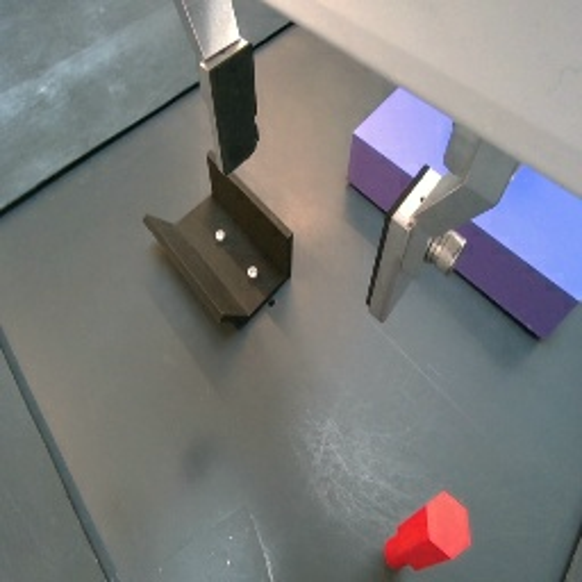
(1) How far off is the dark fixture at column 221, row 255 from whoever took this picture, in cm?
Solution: The depth is 36.1 cm.
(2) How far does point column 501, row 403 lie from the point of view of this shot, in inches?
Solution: That's 11.9 in.
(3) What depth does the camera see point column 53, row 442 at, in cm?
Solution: I'd say 28.6 cm.
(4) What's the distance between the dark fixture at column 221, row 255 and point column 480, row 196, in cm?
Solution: It comes to 29.5 cm.
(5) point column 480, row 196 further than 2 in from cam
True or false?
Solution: true
